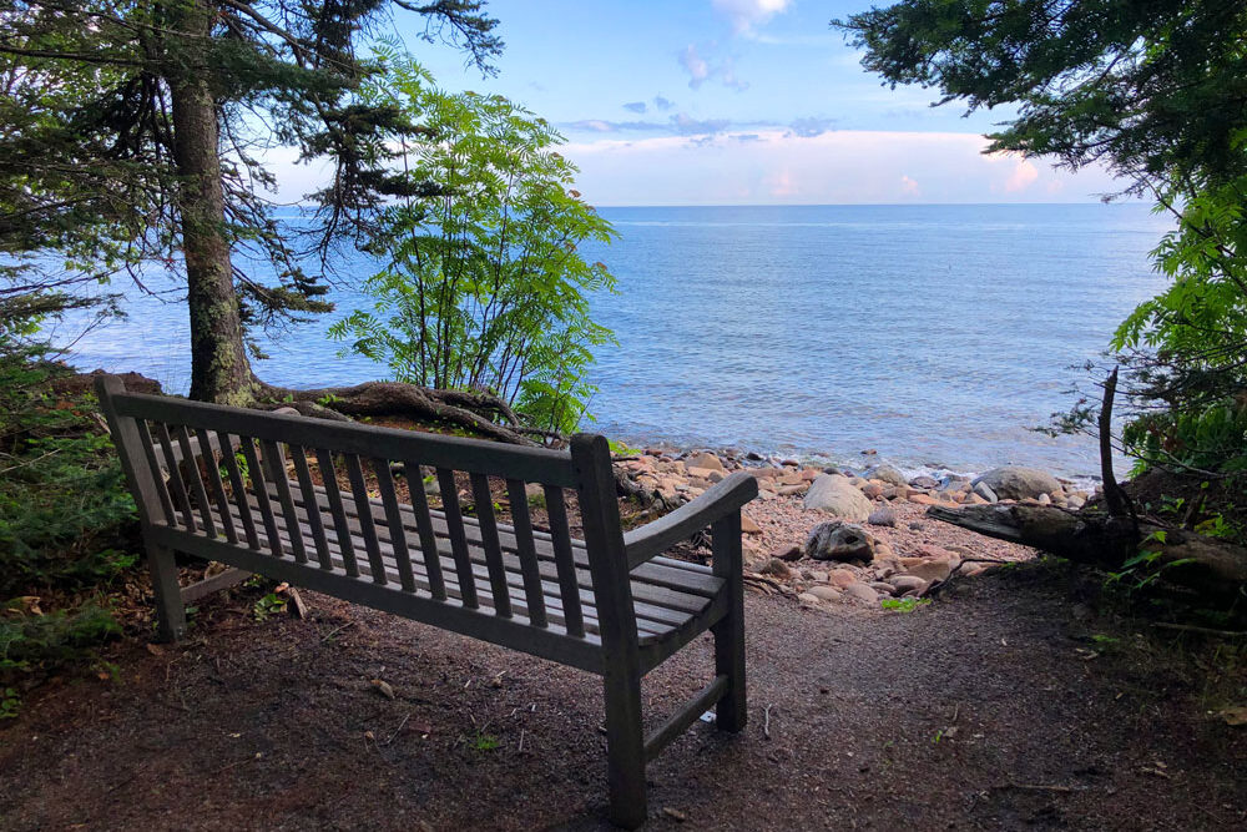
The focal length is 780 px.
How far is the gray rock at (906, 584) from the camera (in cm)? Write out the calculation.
Edges: (890, 584), (927, 581)
Real span ≈ 27.3 cm
Span in the image = sqrt((927 - 890)^2 + (584 - 581)^2) = 37 px
Depth = focal length * real span / span in the image = 780 * 27.3 / 37 = 575.5 cm
